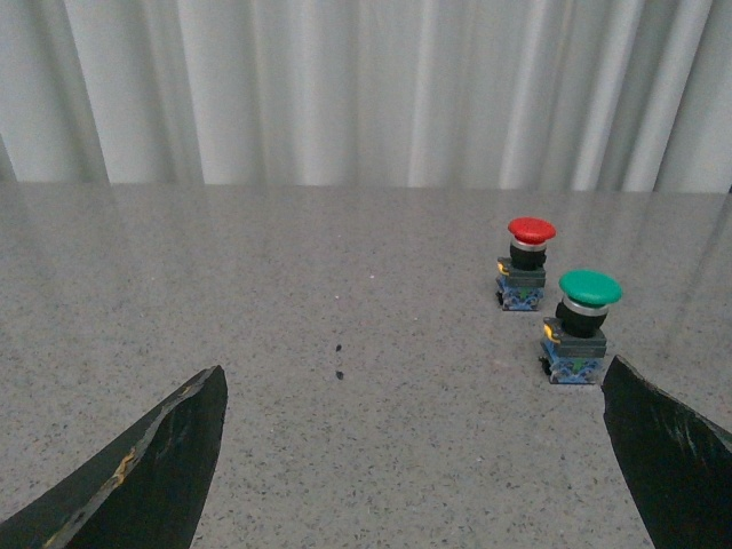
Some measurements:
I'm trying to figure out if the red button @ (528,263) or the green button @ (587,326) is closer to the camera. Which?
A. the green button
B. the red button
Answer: A
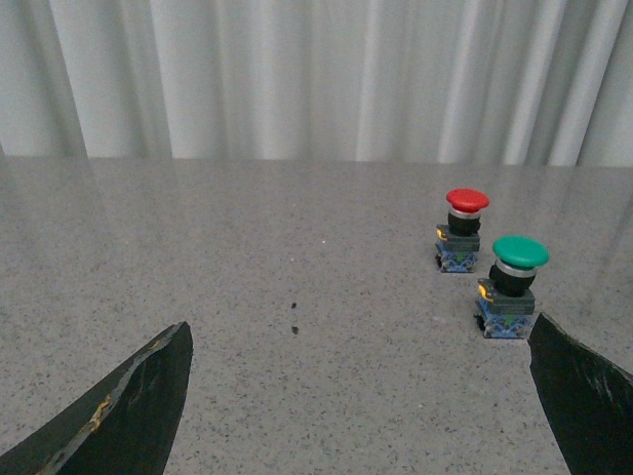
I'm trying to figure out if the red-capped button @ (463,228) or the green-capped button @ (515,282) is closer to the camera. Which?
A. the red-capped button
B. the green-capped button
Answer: B
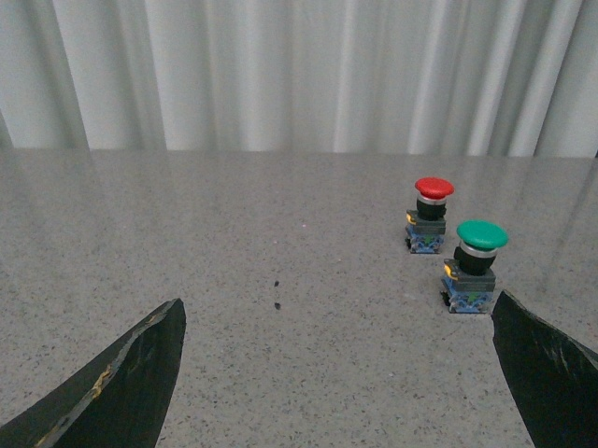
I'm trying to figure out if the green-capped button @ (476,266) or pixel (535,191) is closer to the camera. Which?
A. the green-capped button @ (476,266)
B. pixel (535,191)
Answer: A
